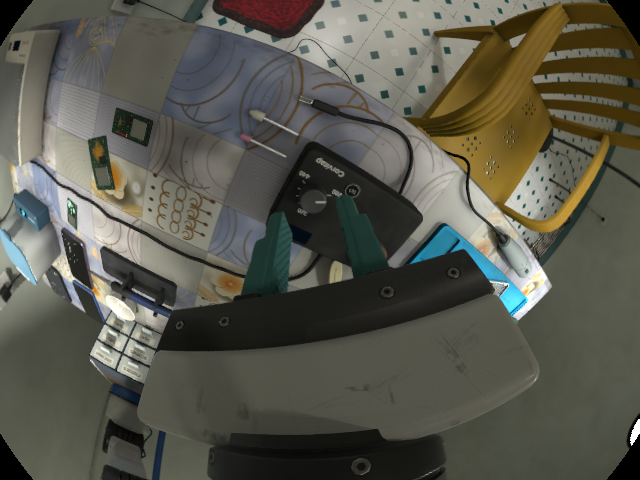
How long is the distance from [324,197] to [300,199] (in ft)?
0.060

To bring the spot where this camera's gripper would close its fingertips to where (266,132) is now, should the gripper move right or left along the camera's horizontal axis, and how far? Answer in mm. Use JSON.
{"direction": "left", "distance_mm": 43}

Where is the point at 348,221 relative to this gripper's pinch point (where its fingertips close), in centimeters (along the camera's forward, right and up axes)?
(-3.7, 2.0, -0.6)

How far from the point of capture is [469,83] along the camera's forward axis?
37.6 cm

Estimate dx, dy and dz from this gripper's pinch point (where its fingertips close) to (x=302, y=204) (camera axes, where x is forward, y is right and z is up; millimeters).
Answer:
(21, -9, 11)

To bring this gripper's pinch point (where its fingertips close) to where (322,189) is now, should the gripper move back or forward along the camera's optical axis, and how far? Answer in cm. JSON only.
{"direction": "forward", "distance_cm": 2.1}

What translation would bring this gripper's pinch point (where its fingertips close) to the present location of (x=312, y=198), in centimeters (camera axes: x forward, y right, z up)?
(1.8, -0.1, 1.6)

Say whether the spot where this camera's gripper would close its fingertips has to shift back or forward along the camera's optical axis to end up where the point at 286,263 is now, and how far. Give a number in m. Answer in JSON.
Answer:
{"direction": "back", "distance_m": 0.027}

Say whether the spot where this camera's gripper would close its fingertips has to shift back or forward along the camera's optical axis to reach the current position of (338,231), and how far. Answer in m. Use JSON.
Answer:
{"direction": "forward", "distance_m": 0.052}

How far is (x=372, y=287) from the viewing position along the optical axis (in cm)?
6.2

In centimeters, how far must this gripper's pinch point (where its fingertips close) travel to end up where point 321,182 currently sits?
3.9

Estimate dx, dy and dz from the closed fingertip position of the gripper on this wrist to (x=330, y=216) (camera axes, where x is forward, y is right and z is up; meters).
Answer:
(0.043, 0.014, 0.004)

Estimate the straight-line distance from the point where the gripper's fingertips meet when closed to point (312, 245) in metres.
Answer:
0.064

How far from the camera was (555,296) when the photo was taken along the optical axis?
3.651ft

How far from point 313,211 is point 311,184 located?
21mm

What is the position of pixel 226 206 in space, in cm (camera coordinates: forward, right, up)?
(22.1, -9.8, 3.5)

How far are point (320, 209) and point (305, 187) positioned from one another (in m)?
0.021

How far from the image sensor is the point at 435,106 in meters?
0.429

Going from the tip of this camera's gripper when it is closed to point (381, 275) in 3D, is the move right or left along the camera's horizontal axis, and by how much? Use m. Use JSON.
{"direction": "right", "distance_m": 0.023}

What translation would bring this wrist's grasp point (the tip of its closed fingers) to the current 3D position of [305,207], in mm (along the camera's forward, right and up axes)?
(22, -6, 9)
